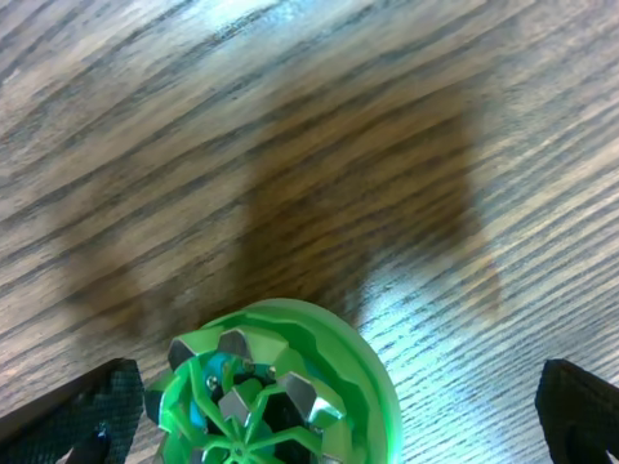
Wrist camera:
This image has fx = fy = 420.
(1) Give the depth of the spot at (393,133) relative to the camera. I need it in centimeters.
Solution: Its depth is about 9.3 cm.
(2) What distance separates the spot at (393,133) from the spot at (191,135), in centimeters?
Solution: Around 4.5 cm, point to point.
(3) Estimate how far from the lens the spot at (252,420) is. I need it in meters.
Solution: 0.076 m, roughly.
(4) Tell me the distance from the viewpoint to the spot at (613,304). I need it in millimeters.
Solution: I'd say 108 mm.
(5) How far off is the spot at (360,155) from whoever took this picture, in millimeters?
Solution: 94 mm.
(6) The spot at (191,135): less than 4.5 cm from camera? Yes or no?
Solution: No.
